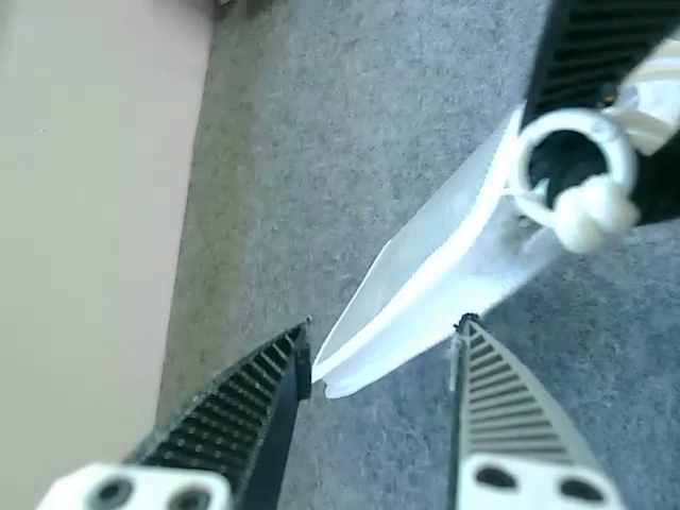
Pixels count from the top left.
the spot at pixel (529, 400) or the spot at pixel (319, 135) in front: The spot at pixel (529, 400).
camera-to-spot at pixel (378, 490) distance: 33.6 centimeters.
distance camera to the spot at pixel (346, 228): 39.2 centimeters.
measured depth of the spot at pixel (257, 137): 49.3 centimeters.
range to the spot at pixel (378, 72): 39.6 centimeters.
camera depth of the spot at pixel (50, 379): 44.8 centimeters.
